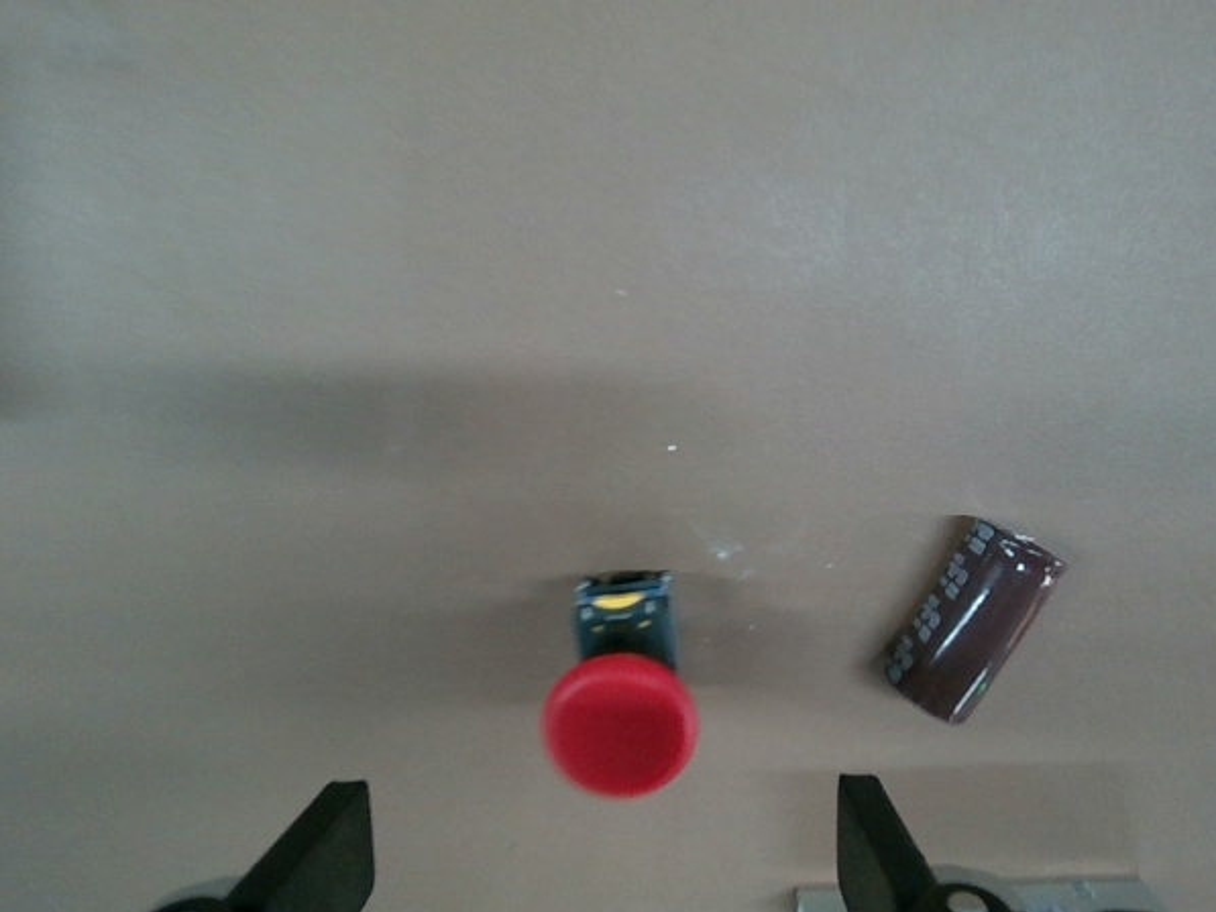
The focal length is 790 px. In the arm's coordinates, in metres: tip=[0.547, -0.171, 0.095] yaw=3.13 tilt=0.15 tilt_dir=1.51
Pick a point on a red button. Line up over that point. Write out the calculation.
Red button: at (622, 713)
Spot straight below the gripper: (617, 713)
Error right in the picture ≈ 0.001 m
Error up in the picture ≈ 0.000 m
Picture right, in the arm's axes = (cos(yaw), sin(yaw)) = (cos(3.13), sin(3.13)) = (-1.000, 0.012)
Picture up, in the arm's axes = (-sin(yaw), cos(yaw)) = (-0.012, -1.000)
Move = error right · picture right + error up · picture up = 0.001 · (-1.000, 0.012) + 0.000 · (-0.012, -1.000) = (-0.001, 0.000) m
Target = tip + move = (0.547, -0.171) + (-0.001, 0.000) = (0.546, -0.171) m
Distance to move = √((-0.001)² + 0.000²) = 0.001 m
Lined up before the move (within 0.02 m)? 0.001 < 0.02, so yes
